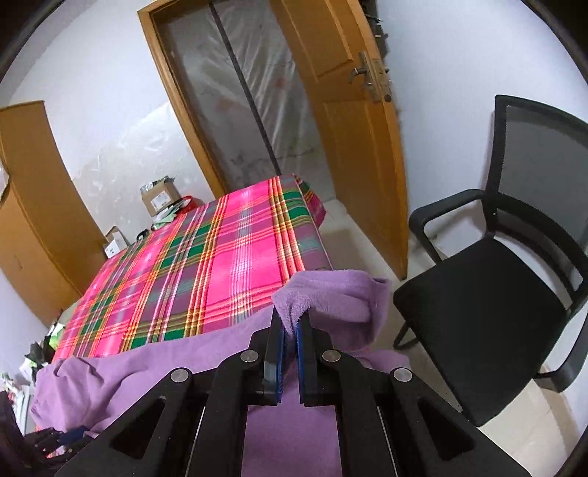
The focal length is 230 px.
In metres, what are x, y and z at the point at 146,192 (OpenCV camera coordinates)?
(-0.885, -0.360, 1.132)

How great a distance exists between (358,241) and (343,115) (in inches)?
30.31

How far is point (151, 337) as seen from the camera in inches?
10.47

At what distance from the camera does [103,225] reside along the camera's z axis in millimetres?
1240

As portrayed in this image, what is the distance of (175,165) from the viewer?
3.921ft

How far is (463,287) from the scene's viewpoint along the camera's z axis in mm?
461

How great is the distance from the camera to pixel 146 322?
293mm

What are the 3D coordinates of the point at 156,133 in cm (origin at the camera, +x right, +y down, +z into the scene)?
(-82.2, -71.8, 104.9)

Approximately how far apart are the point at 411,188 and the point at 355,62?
0.695 m

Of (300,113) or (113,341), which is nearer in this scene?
(113,341)

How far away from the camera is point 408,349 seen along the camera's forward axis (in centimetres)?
76.2

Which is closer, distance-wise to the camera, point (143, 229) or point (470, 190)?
point (470, 190)

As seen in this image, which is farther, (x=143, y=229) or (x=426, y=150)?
(x=143, y=229)

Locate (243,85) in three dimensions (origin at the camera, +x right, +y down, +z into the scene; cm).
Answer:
(-34.0, -115.2, 122.9)

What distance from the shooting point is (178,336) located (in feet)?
0.832

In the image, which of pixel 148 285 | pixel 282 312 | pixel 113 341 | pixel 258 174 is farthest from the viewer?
pixel 258 174

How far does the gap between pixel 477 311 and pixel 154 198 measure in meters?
1.547

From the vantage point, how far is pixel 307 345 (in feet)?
0.284

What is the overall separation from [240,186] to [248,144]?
32.9 centimetres

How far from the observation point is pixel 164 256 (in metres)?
0.446

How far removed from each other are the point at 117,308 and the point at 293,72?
168.9cm

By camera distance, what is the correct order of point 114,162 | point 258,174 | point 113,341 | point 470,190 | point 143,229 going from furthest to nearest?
point 258,174, point 143,229, point 114,162, point 470,190, point 113,341

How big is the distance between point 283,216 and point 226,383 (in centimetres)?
35.3
